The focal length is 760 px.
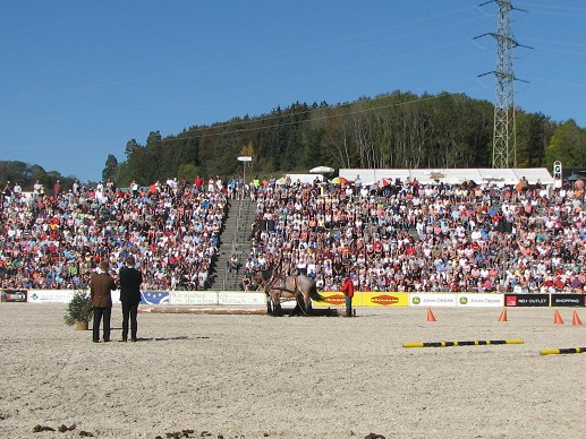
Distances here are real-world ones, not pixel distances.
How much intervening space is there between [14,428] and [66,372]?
4247mm

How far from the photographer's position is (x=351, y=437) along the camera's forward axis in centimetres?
822

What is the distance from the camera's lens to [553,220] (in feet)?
128

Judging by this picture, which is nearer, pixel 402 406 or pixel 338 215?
pixel 402 406

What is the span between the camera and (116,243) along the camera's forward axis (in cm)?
4174

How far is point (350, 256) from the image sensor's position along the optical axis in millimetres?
38857

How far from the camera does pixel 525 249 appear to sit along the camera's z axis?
125 feet

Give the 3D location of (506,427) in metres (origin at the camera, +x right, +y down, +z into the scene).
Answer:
(2.47, 2.41, 8.66)

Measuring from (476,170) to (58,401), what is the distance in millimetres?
54220

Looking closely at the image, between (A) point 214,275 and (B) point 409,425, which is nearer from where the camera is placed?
(B) point 409,425

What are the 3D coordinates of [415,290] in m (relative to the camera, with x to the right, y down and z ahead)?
(6.00, 3.47, 36.97)

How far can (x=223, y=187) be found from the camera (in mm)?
45229

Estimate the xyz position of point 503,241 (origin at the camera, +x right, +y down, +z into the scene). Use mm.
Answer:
(10821, 1140, 38406)

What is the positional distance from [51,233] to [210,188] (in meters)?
8.95

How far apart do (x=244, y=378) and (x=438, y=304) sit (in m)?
24.0

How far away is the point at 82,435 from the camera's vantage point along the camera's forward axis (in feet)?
27.5

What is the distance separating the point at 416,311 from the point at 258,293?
6724 mm

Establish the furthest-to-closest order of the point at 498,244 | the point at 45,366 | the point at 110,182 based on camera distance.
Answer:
the point at 110,182 → the point at 498,244 → the point at 45,366

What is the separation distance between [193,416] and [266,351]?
701cm

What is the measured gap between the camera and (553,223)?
38959mm

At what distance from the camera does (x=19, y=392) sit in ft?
36.6

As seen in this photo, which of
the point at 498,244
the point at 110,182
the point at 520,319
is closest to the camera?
the point at 520,319

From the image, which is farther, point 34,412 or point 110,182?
point 110,182
